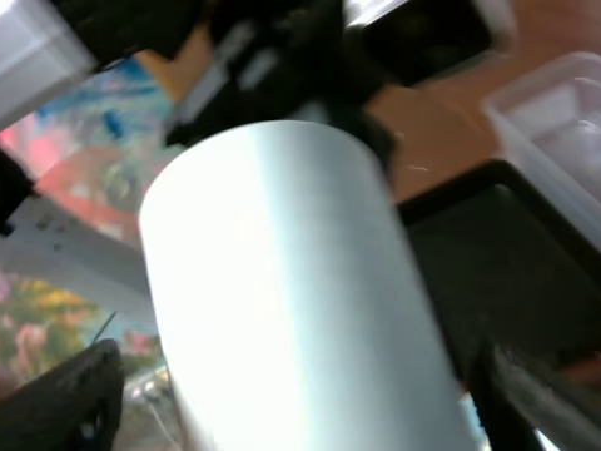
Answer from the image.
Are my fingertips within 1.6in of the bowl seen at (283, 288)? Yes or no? yes
